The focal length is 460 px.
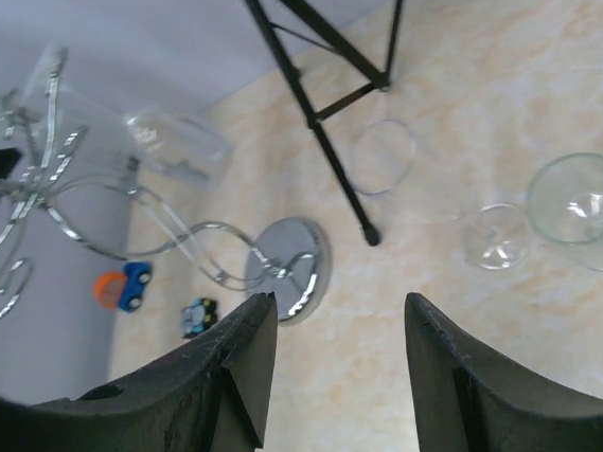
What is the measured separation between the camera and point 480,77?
0.504 metres

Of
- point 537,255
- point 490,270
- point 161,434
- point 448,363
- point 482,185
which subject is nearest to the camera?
point 161,434

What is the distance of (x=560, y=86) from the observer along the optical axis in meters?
0.436

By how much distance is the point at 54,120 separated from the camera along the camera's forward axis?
0.392m

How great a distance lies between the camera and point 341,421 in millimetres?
507

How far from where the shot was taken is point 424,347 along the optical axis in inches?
4.27

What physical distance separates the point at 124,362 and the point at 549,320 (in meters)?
0.741

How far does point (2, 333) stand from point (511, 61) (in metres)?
0.905

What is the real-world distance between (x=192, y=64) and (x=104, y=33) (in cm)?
13.5

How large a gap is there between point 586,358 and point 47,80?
50.3 centimetres

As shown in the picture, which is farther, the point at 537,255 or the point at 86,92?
the point at 86,92

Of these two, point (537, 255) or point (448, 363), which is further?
point (537, 255)

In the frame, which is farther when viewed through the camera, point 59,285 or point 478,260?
point 59,285

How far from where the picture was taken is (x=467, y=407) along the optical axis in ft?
0.229

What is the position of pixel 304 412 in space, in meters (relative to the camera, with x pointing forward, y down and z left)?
(0.545, 0.223, -0.005)

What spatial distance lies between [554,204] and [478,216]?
138 mm

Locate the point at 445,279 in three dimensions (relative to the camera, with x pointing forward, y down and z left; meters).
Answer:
(0.466, 0.056, -0.151)

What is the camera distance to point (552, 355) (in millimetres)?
374

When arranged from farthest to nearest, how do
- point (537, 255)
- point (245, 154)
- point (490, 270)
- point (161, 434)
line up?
point (245, 154), point (490, 270), point (537, 255), point (161, 434)

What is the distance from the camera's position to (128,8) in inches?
27.55

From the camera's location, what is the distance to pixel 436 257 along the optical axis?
0.481 metres

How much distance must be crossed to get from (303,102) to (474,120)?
0.631ft

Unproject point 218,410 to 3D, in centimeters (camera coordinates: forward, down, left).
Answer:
(8.2, 3.3, 1.4)
